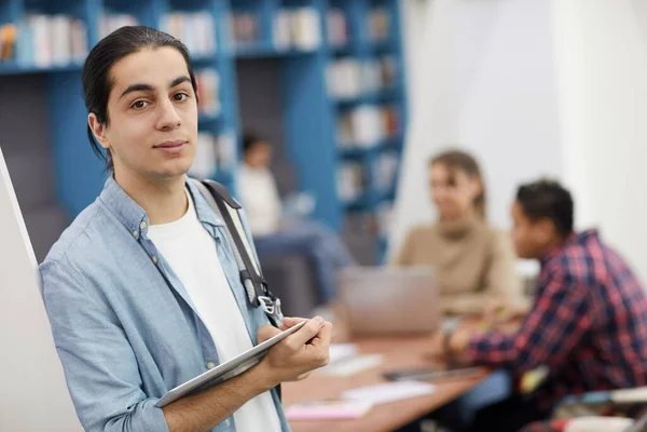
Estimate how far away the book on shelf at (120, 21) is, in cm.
671.1
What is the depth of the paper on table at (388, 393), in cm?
286.7
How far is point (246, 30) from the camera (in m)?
8.125
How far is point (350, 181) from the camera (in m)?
9.258
